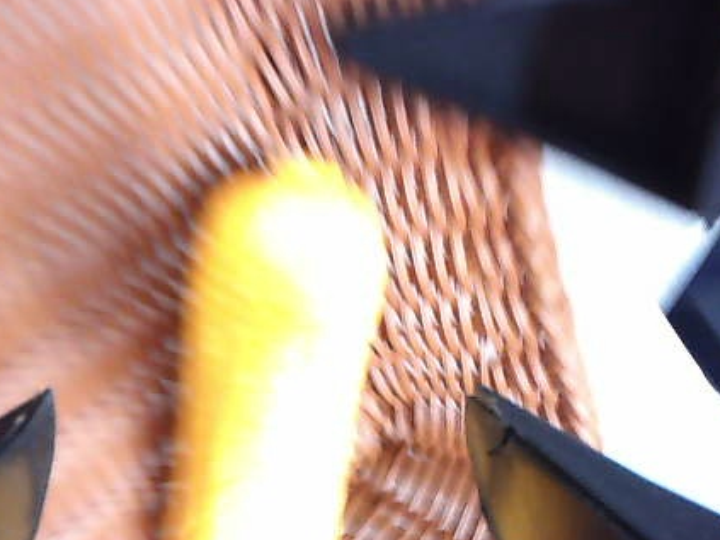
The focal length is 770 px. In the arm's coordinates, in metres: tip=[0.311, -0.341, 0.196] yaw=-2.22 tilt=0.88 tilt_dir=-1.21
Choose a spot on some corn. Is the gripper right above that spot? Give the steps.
Corn: pixel (268, 413)
Going straight down, the gripper lands at: (90, 459)
Offset right in the image ≈ 0.029 m
Offset up in the image ≈ 0.008 m
Image right, in the arm's axes = (cos(yaw), sin(yaw)) = (cos(-2.22), sin(-2.22)) = (-0.605, -0.797)
Image up, in the arm's axes = (-sin(yaw), cos(yaw)) = (0.797, -0.605)
Move = offset right × image right + offset up × image up = 0.029 × (-0.605, -0.797) + 0.008 × (0.797, -0.605) = (-0.011, -0.028) m
Target = tip + move = (0.311, -0.341) + (-0.011, -0.028) = (0.300, -0.369) m
Distance to move = √((-0.011)² + (-0.028)²) = 0.030 m
Lined up (within 0.02 m)? 0.030 ≥ 0.02, so no
